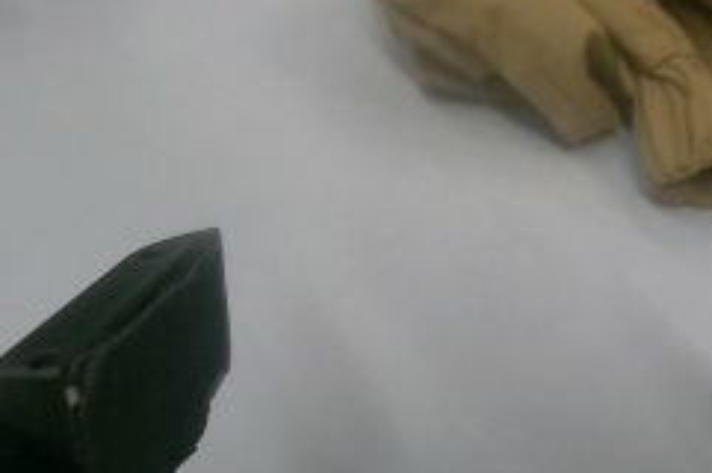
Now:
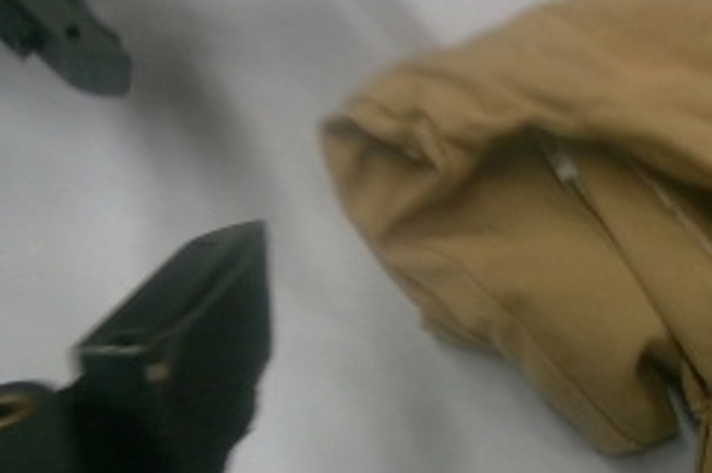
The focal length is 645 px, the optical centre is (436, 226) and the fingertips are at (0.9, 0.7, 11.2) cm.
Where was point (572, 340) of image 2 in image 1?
[537, 31]
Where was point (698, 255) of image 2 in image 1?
out of view
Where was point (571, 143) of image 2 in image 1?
out of view
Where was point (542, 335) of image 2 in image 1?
[515, 33]
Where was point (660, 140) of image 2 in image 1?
out of view
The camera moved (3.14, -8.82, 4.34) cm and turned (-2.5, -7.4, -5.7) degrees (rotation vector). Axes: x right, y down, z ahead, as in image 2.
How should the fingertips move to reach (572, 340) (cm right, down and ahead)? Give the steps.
Same point in image 1: (537, 31)
Lens distortion: small
With the camera's turn undone = (537, 31) rotated by (2.5, 7.4, 5.7) degrees = (648, 9)
Disparity in y = 9 - 340 = -331 px
Pixels from centre = 9 - 226 = -217 px
Depth = (focal length * move down - pixels from centre * move ahead) / disparity = (645 * (-8.82) - (-217) * 4.34) / (-331) = (-5688.9 - (-941.78)) / (-331) = -4747.12 / (-331) = 14.3 cm
Right of the camera = (x - centre x) * depth / focal length = (572 - 436) * 14.3 / 645 = 3.0 cm
Down from the camera = (y - centre y) * depth / focal length = (340 - 226) * 14.3 / 645 = 2.5 cm
From the fingertips = (right, down, depth) - fingertips = (3.0, 2.5, 14.3) - (0.9, 0.7, 11.2) = (2.1, 1.8, 3.1) cm
If I closed now, would that point be between the fingertips? no
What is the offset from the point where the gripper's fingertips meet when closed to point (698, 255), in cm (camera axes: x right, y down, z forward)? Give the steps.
Same point in image 1: out of view, so can't triangulate
Depth by eye ≈ 15.3 cm
Right of the camera = (x - centre x) * depth / focal length = (698 - 436) * 15.3 / 645 = 6.2 cm
Down from the camera = (y - centre y) * depth / focal length = (255 - 226) * 15.3 / 645 = 0.7 cm
From the fingertips = (right, down, depth) - fingertips = (6.2, 0.7, 15.3) - (0.9, 0.7, 11.2) = (5.3, 0.0, 4.1) cm
If I closed now, would that point be between the fingertips? no
